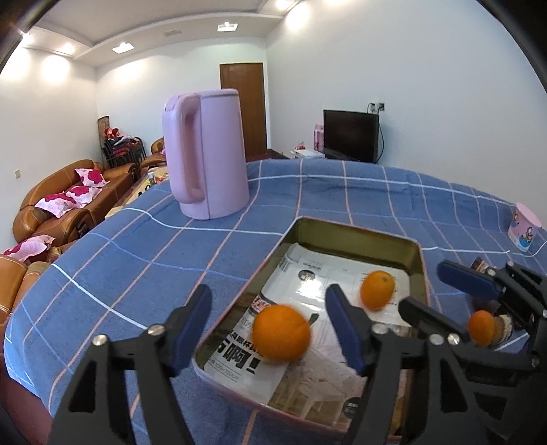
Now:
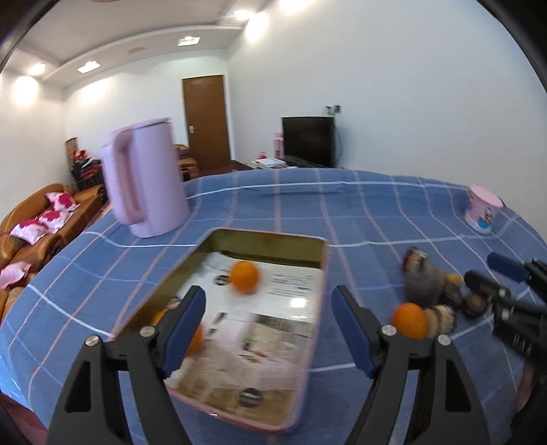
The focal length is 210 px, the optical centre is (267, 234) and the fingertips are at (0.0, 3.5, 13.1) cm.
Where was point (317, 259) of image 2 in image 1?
[404, 261]
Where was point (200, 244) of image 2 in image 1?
[286, 234]
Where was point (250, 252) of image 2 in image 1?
[334, 247]
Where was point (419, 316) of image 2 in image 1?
[491, 324]
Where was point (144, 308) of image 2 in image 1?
[233, 307]
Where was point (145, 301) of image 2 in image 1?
[235, 301]
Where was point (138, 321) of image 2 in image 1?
[225, 322]
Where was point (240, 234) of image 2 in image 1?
[329, 226]
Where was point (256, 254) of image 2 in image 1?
[341, 249]
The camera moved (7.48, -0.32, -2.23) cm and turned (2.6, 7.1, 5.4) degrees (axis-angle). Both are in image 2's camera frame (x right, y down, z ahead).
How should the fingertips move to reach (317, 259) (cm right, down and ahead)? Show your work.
Match in image 1: (404, 261)
Lens distortion: too large to triangulate
Depth ≈ 24.8 cm
Right of the camera ≈ 6.1 cm
Down from the camera ≈ 3.1 cm
From the fingertips = (right, down, depth) − fingertips = (6.1, 3.1, 24.8) − (0.0, 3.5, 13.1) = (6.1, -0.4, 11.7) cm
Would the fingertips close on that exact spot? no
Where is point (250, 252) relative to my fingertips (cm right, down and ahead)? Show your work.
Match in image 1: (334, 247)
Lens distortion: small
With the camera's turn undone = (334, 247) rotated by (-2.6, -7.1, -5.4) degrees = (308, 251)
Parallax in x = 308 − 250 = 58 px
Pixels from centre = 308 − 267 = 41 px
Depth = (focal length × move right − pixels from centre × move ahead) / parallax = (210 × 7.48 − 41 × (-2.23)) / 58 = (1570.8 − (-91.43)) / 58 = 1662.23 / 58 = 28.7 cm
Right of the camera = (x − centre x) × depth / focal length = (250 − 267) × 28.7 / 210 = -2.3 cm
Down from the camera = (y − centre y) × depth / focal length = (252 − 234) × 28.7 / 210 = 2.5 cm
From the fingertips = (right, down, depth) − fingertips = (-2.3, 2.5, 28.7) − (0.0, 3.5, 13.1) = (-2.3, -1.0, 15.6) cm
Would the fingertips close on that exact spot? no
